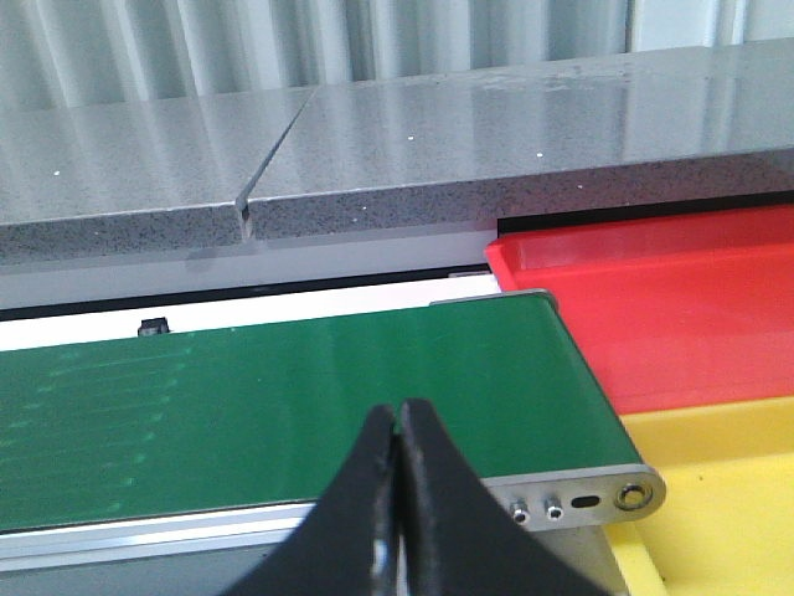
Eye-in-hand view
Vertically, in the tool's frame, how far is it from the tool tip's line to the yellow tray at (717, 539)? [meters] Just the number. Count down as positive.
Answer:
+0.147
Tell me the gap between the fingertips and the red tray at (676, 304). [meters] Just the number.
Answer:
0.430
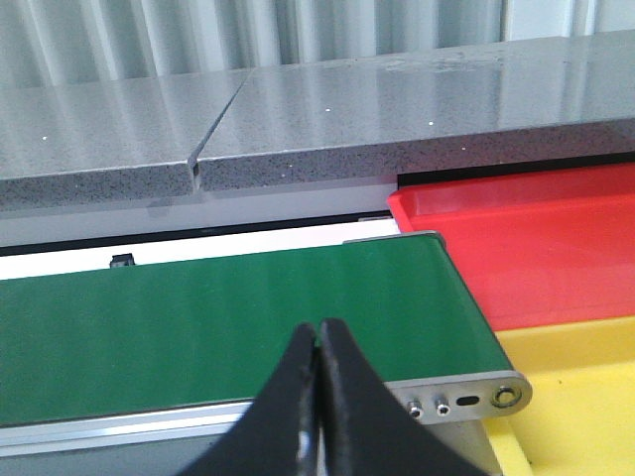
Vertically, in the tool's frame, how far is it from the tool tip's line to the yellow tray at (576, 426)? [meters] Just the number. Use signs: + is down.
Answer:
+0.146
Tell me the gap between the fingertips and the red tray at (541, 242). [meters] Just the number.
Answer:
0.432
